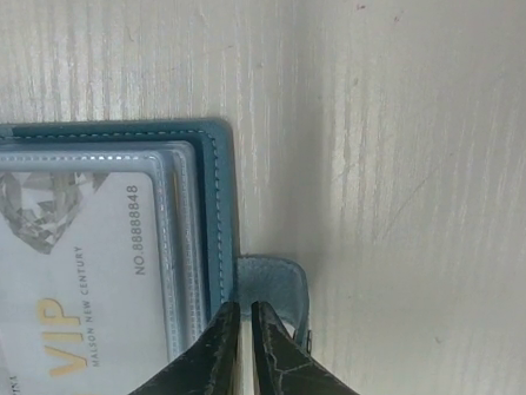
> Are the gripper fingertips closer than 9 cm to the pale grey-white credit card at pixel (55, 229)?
Yes.
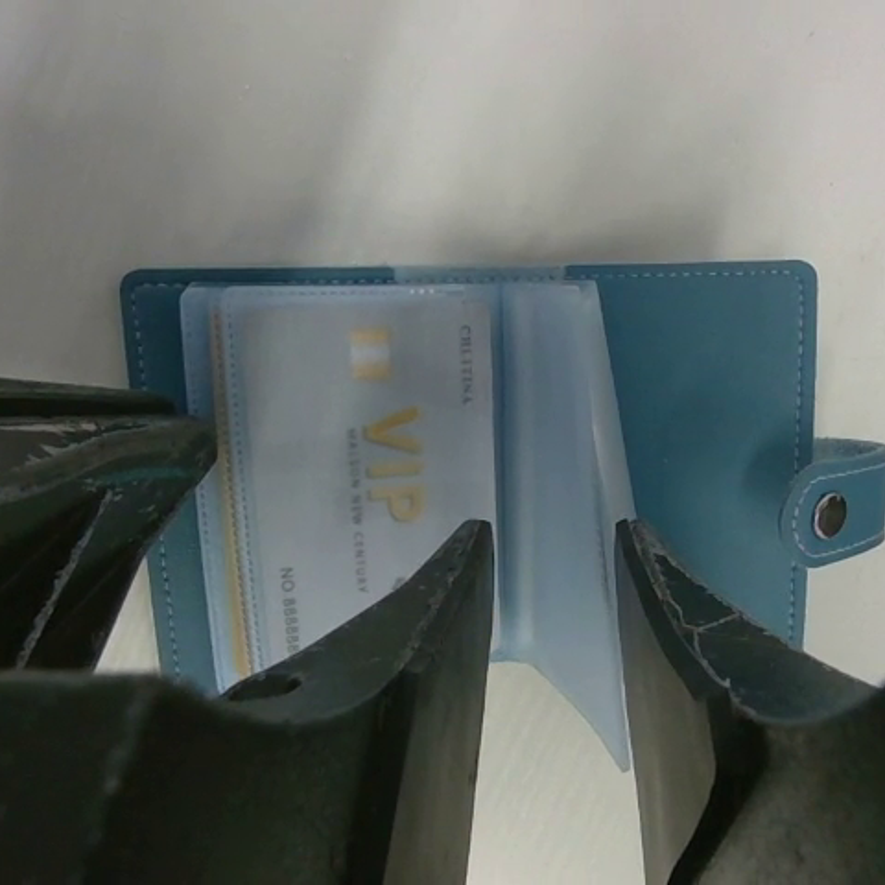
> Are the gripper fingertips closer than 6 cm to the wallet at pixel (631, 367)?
Yes.
